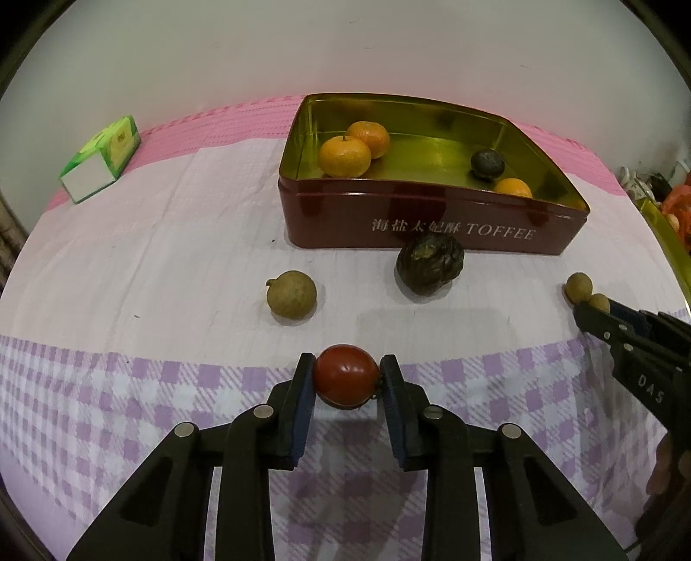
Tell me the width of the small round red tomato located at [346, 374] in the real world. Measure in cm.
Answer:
2.7 centimetres.
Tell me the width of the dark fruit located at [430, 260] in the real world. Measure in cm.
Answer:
3.8 centimetres.
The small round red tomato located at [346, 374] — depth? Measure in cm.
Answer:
10.3 centimetres.
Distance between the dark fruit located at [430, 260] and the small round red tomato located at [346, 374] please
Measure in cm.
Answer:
7.4 centimetres.
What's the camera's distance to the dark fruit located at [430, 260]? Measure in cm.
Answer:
13.5 centimetres.
